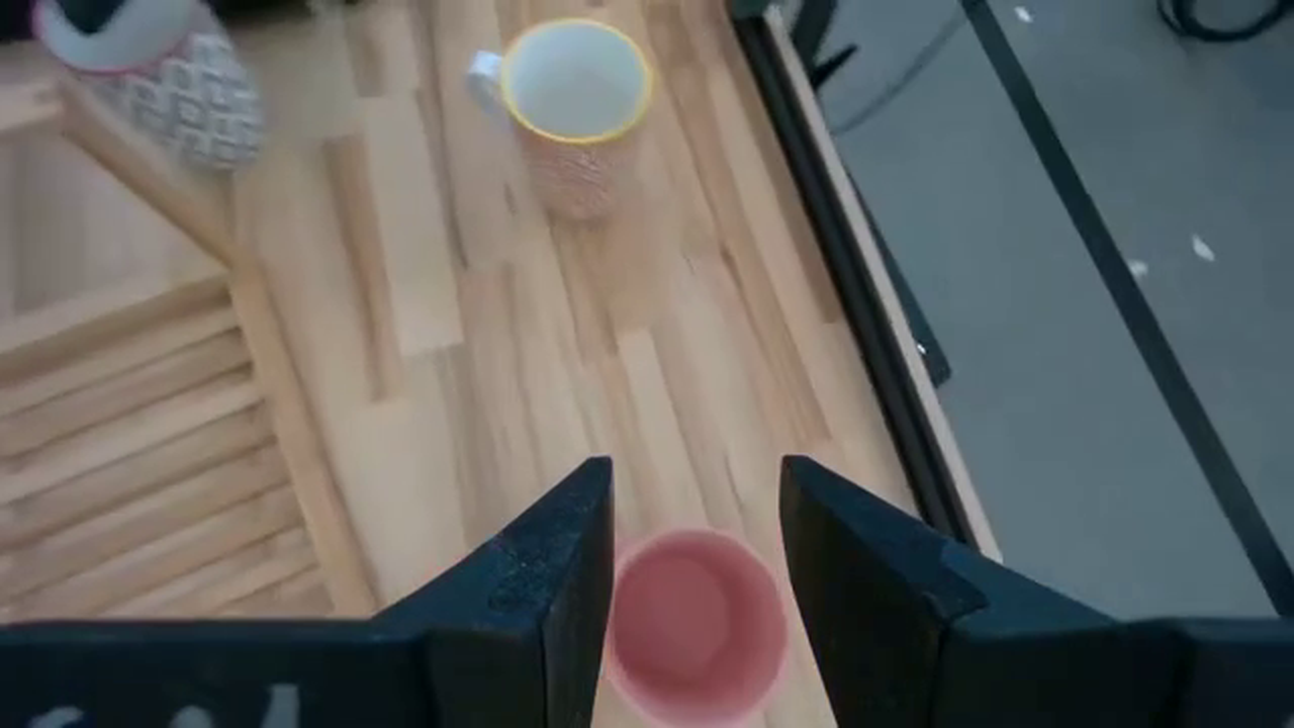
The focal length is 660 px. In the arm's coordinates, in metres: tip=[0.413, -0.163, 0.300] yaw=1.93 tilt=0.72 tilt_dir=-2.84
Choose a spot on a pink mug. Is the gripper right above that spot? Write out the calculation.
Pink mug: at (698, 617)
Going straight down, the gripper lands at: (637, 578)
Error right in the picture ≈ 0.037 m
Error up in the picture ≈ -0.022 m
Picture right, in the arm's axes = (cos(yaw), sin(yaw)) = (cos(1.93), sin(1.93)) = (-0.352, 0.936)
Picture up, in the arm's axes = (-sin(yaw), cos(yaw)) = (-0.936, -0.352)
Move = error right × picture right + error up × picture up = 0.037 × (-0.352, 0.936) + (-0.022) × (-0.936, -0.352) = (0.008, 0.042) m
Target = tip + move = (0.413, -0.163) + (0.008, 0.042) = (0.421, -0.121) m
Length of the move = √(0.008² + 0.042²) = 0.043 m
Lined up (within 0.02 m)? 0.043 ≥ 0.02, so no
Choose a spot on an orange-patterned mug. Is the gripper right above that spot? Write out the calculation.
Orange-patterned mug: at (569, 79)
Going straight down, the gripper lands at: (637, 578)
Error right in the picture ≈ -0.049 m
Error up in the picture ≈ 0.300 m
Picture right, in the arm's axes = (cos(yaw), sin(yaw)) = (cos(1.93), sin(1.93)) = (-0.352, 0.936)
Picture up, in the arm's axes = (-sin(yaw), cos(yaw)) = (-0.936, -0.352)
Move = error right × picture right + error up × picture up = -0.049 × (-0.352, 0.936) + 0.300 × (-0.936, -0.352) = (-0.264, -0.151) m
Target = tip + move = (0.413, -0.163) + (-0.264, -0.151) = (0.149, -0.314) m
Length of the move = √((-0.264)² + (-0.151)²) = 0.304 m
Lined up (within 0.02 m)? 0.304 ≥ 0.02, so no
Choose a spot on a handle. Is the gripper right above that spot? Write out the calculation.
Handle: at (488, 61)
Going straight down, the gripper lands at: (637, 578)
Error right in the picture ≈ -0.094 m
Error up in the picture ≈ 0.283 m
Picture right, in the arm's axes = (cos(yaw), sin(yaw)) = (cos(1.93), sin(1.93)) = (-0.352, 0.936)
Picture up, in the arm's axes = (-sin(yaw), cos(yaw)) = (-0.936, -0.352)
Move = error right × picture right + error up × picture up = -0.094 × (-0.352, 0.936) + 0.283 × (-0.936, -0.352) = (-0.232, -0.188) m
Target = tip + move = (0.413, -0.163) + (-0.232, -0.188) = (0.181, -0.351) m
Length of the move = √((-0.232)² + (-0.188)²) = 0.299 m
Lined up (within 0.02 m)? 0.299 ≥ 0.02, so no
